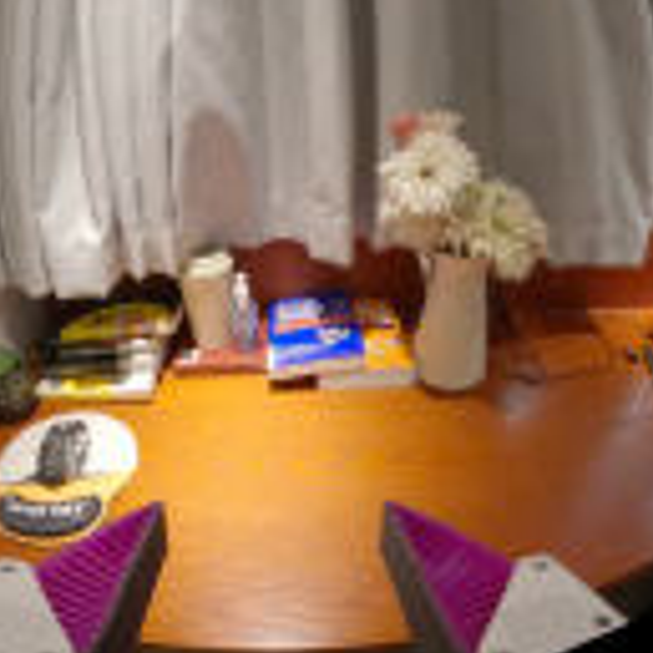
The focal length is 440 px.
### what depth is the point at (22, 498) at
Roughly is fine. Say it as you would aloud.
forty-five centimetres

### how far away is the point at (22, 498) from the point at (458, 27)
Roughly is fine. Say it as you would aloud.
ninety-seven centimetres

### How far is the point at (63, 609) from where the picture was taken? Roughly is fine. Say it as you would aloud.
seven centimetres

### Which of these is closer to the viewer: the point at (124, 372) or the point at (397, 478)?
the point at (397, 478)

